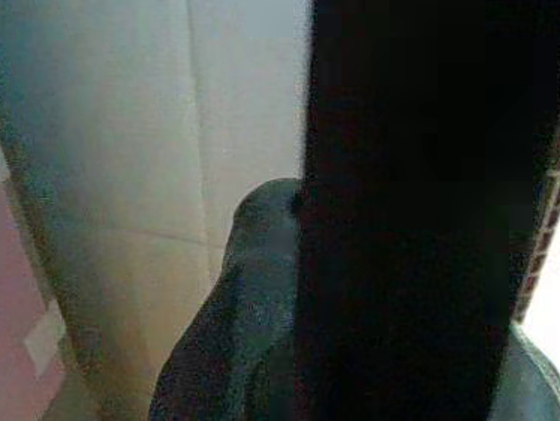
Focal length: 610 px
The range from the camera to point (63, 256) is 21.2 inches.
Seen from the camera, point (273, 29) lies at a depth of 14.0 inches.
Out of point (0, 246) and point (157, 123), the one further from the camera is point (157, 123).
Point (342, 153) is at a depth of 2.1 inches.
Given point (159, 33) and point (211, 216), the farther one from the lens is point (211, 216).
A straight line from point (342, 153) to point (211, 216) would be 16.3 inches long.
